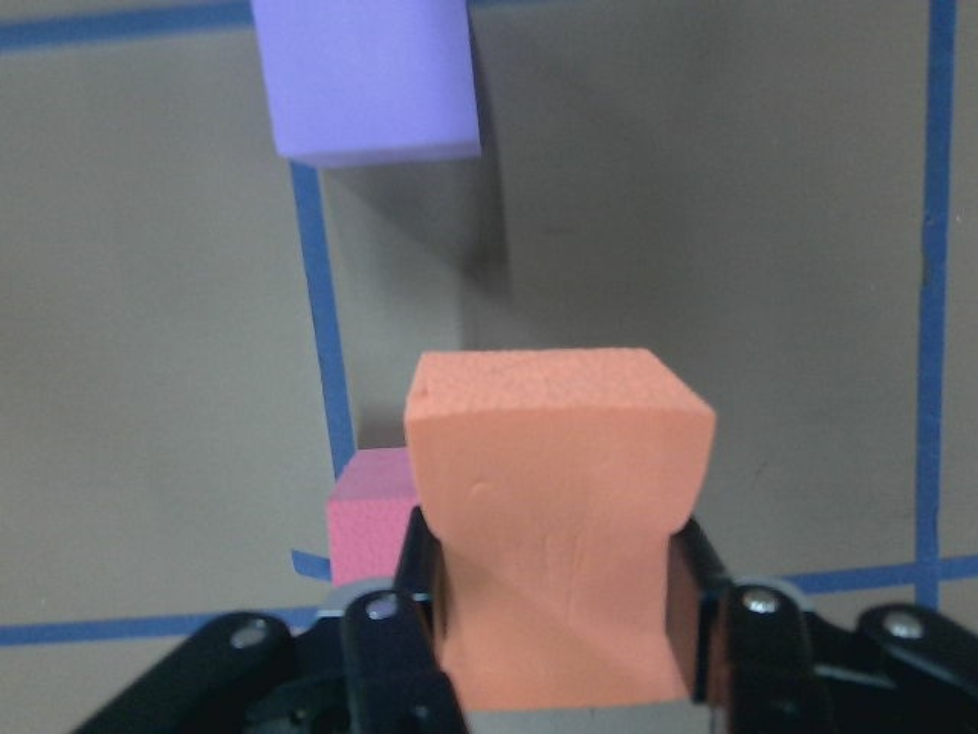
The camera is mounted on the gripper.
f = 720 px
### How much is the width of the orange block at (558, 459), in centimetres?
Around 4.8 cm.

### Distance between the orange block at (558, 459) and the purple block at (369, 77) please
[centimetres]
Around 13.0 cm.

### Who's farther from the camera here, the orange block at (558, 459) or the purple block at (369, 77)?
The purple block.

